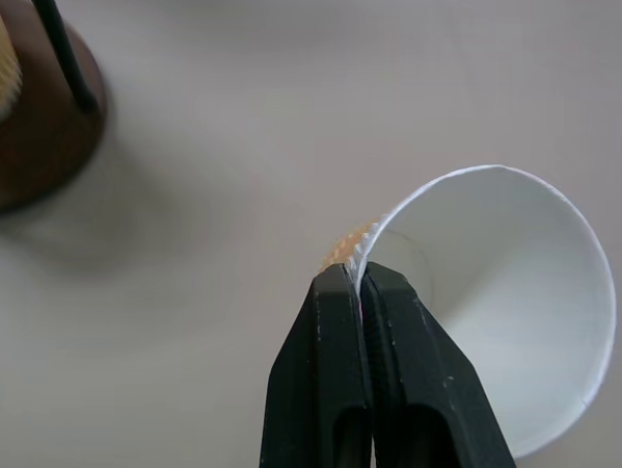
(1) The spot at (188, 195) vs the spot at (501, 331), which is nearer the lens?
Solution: The spot at (501, 331).
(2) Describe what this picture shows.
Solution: A black gripper holds the rim of a white cup over a plain pale surface, with a round dark brown object and a thin dark rod partly visible in the top left corner.
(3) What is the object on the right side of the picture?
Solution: It is a cup with a white interior, seen from above its open rim.
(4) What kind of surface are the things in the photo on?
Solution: A plain, light grey surface
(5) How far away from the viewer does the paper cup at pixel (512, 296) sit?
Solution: About 0.13 m.
